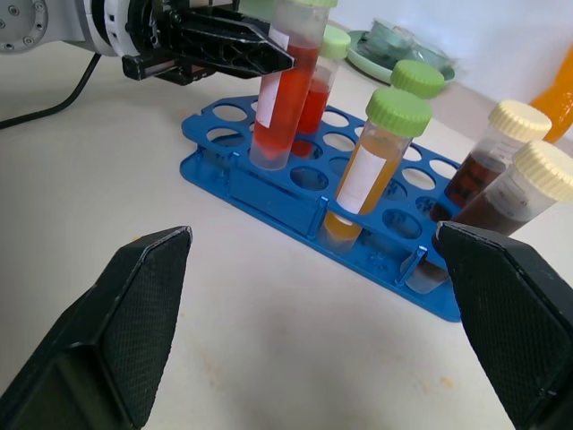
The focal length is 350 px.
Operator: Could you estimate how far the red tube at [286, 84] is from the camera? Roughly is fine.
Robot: ~20 centimetres
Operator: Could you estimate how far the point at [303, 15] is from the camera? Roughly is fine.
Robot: ~18 centimetres
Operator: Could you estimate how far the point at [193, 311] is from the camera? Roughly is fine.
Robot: ~21 centimetres
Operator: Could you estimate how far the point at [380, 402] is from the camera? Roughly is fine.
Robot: ~19 centimetres
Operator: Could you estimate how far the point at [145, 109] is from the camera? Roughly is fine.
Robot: ~34 centimetres
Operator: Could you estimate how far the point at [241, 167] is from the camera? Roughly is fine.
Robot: ~25 centimetres
